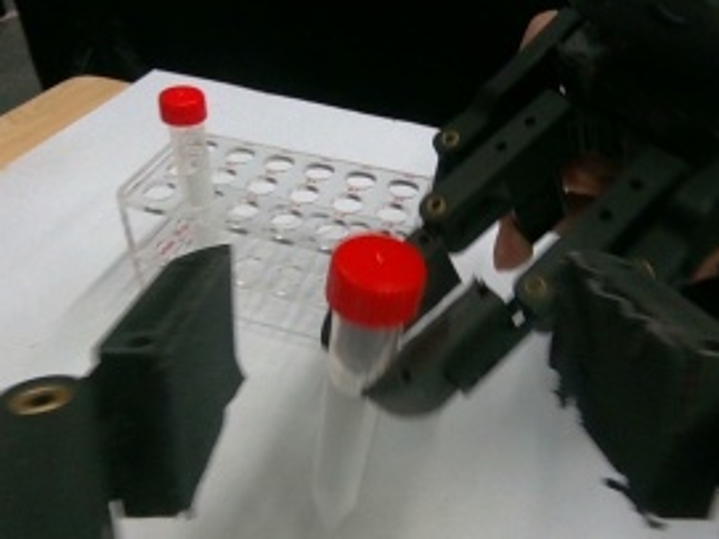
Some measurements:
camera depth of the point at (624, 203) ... 13.8 cm
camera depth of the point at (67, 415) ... 6.6 cm
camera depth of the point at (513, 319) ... 14.1 cm
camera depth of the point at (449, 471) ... 26.7 cm
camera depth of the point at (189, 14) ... 123.5 cm
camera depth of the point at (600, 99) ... 15.5 cm
